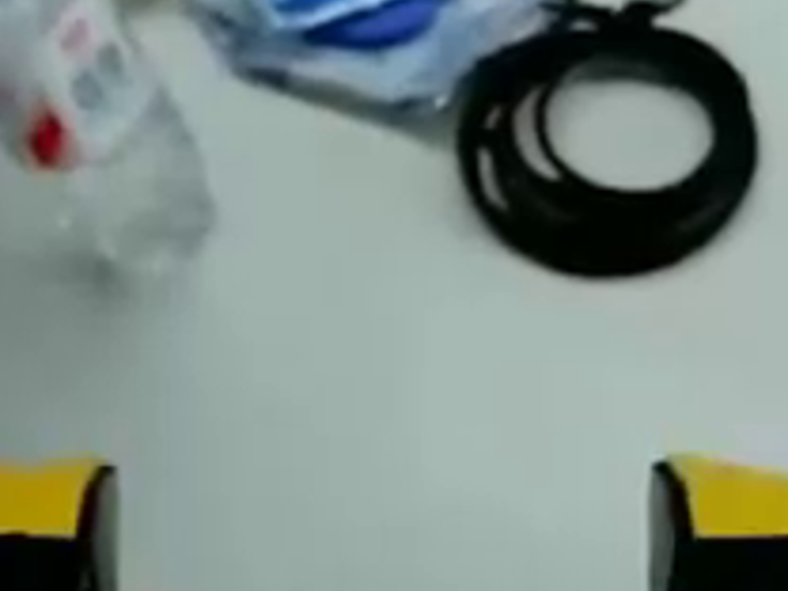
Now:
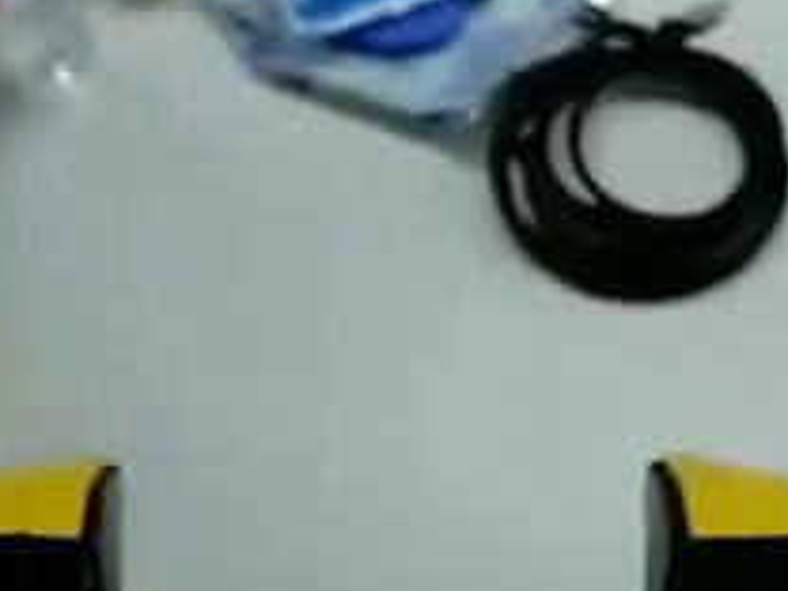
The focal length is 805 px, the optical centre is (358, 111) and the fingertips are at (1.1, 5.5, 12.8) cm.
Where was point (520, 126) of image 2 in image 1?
[489, 111]
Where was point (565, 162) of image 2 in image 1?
[533, 143]
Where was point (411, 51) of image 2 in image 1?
[385, 42]
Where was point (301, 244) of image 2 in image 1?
[278, 233]
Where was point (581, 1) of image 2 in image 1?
out of view
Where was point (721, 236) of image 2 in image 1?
[689, 209]
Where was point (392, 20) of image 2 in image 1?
[367, 13]
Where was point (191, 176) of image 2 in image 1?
[174, 172]
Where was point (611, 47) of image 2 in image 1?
[577, 29]
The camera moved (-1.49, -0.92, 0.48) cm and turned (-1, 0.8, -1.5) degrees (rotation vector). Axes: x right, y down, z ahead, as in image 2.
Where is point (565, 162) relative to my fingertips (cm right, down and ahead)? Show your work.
Match in image 1: (533, 143)
Lens distortion: small
With the camera's turn undone = (533, 143) rotated by (1, -0.8, 1.5) degrees = (520, 133)
Shift in x = 520 - 565 = -45 px
Pixels from centre = 520 - 358 = 162 px
Depth = (focal length * move right - pixels from centre * move ahead) / shift = (805 * (-1.49) - 162 * 0.48) / (-45) = (-1199.45 - 77.76) / (-45) = -1277.21 / (-45) = 28.4 cm
Right of the camera: about 7.5 cm
Down from the camera: about 1.8 cm
From the fingertips = (right, down, depth) - fingertips = (7.5, 1.8, 28.4) - (1.1, 5.5, 12.8) = (6.4, -3.7, 15.6) cm
Between the fingers? no
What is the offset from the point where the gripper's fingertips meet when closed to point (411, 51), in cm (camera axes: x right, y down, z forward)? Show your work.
Match in image 1: (385, 42)
Lens distortion: small
With the camera's turn undone = (385, 42) rotated by (1, -0.8, 1.5) degrees = (376, 28)
Shift in x = 376 - 411 = -35 px
Pixels from centre = 376 - 358 = 18 px
Depth = (focal length * move right - pixels from centre * move ahead) / shift = (805 * (-1.49) - 18 * 0.48) / (-35) = (-1199.45 - 8.64) / (-35) = -1208.09 / (-35) = 34.5 cm
Right of the camera = (x - centre x) * depth / focal length = (411 - 358) * 34.5 / 805 = 2.3 cm
Down from the camera = (y - centre y) * depth / focal length = (51 - 111) * 34.5 / 805 = -2.6 cm
From the fingertips = (right, down, depth) - fingertips = (2.3, -2.6, 34.5) - (1.1, 5.5, 12.8) = (1.2, -8.1, 21.7) cm
Between the fingers? no
